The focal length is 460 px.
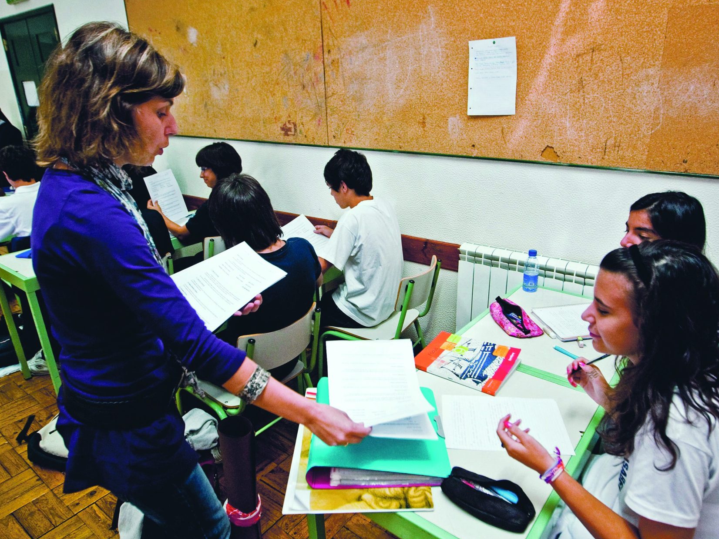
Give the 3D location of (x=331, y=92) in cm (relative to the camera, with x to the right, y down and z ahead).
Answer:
(-16, -101, 259)

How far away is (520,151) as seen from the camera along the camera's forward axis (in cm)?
203

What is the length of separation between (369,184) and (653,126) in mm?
1240

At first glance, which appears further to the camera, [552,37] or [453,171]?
[453,171]

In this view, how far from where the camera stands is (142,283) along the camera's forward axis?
77 cm

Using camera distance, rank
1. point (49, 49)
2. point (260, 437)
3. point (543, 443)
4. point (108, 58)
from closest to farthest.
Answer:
1. point (108, 58)
2. point (543, 443)
3. point (260, 437)
4. point (49, 49)

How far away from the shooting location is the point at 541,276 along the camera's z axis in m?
2.03

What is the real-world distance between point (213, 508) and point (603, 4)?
2.11m

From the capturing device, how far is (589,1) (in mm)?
1717

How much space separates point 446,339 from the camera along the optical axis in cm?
151

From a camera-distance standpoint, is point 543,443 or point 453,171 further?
point 453,171

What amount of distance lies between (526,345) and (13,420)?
2555 millimetres

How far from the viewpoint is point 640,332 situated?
853 millimetres

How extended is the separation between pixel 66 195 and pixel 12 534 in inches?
66.0

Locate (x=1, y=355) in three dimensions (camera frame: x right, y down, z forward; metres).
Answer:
(-2.15, 0.52, 2.81)

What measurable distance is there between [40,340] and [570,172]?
268 centimetres

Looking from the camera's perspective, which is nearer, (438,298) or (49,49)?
(438,298)

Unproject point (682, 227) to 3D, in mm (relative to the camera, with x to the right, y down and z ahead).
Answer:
(999, -129, 1374)

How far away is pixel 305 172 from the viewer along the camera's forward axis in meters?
2.91

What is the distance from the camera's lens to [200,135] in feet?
11.3

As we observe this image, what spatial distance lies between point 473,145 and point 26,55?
15.6 feet

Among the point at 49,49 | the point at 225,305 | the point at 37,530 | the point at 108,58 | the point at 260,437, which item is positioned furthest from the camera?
the point at 49,49

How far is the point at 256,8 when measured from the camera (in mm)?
2755
